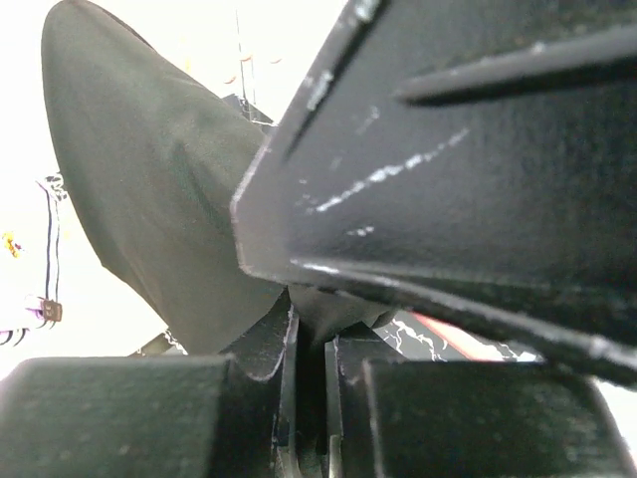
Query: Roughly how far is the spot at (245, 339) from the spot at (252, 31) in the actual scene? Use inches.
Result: 29.9 inches or so.
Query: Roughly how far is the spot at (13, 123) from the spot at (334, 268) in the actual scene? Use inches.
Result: 27.5 inches or so.
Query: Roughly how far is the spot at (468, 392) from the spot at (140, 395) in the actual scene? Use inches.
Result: 1.1 inches or so.
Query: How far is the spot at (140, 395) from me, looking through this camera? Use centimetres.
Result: The camera is 3.2 centimetres from the spot at (140, 395).
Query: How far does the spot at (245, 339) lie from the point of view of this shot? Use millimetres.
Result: The camera is 92 millimetres from the spot at (245, 339).
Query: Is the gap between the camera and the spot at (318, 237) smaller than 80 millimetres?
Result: Yep
